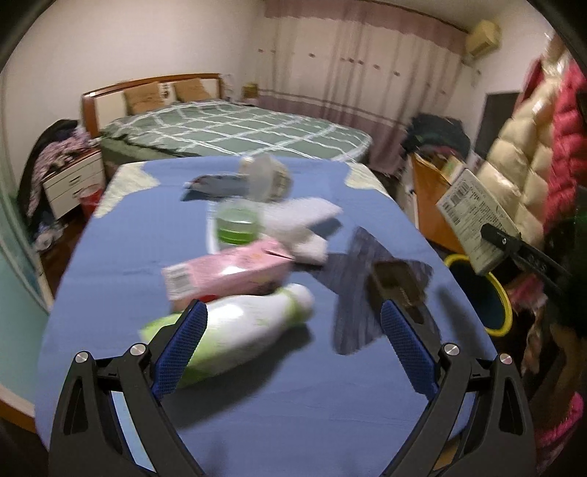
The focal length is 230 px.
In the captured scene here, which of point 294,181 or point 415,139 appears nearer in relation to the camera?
point 294,181

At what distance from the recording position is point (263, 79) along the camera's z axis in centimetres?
274.1

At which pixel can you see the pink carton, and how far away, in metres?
(228, 271), 0.193 metres

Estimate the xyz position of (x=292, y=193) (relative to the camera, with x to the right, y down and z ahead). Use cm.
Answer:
(0.1, -8.9, 41.1)

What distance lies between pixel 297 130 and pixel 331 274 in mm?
1589

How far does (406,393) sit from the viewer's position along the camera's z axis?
0.165 metres

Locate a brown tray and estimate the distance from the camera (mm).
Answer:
(396, 282), 272 mm

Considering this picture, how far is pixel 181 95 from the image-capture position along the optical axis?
6.210 ft

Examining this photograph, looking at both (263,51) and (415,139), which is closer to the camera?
(415,139)

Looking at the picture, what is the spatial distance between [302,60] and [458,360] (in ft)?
11.389

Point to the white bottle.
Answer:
(234, 330)

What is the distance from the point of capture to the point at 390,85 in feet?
7.038

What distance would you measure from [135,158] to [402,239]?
146.9cm

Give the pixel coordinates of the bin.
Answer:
(495, 293)

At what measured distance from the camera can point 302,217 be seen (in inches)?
11.68

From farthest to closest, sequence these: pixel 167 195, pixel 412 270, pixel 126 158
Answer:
pixel 126 158 → pixel 167 195 → pixel 412 270

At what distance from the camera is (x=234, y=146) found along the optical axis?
112.2cm

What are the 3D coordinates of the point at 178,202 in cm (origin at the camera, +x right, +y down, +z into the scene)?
(-19.1, -6.7, 34.4)

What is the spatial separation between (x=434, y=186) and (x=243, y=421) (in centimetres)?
151.9

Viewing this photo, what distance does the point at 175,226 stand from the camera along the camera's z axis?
0.983 ft

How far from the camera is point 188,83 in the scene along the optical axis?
6.308 ft

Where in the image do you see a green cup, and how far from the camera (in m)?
(236, 224), 0.223 m
